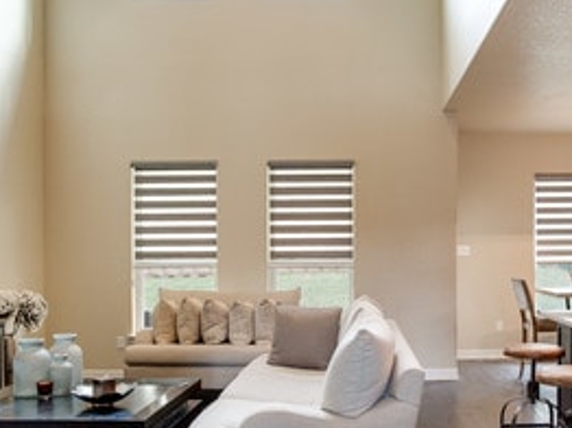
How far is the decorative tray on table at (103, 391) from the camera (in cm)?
412.5
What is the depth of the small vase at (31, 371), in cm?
434.0
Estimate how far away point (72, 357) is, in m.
4.44
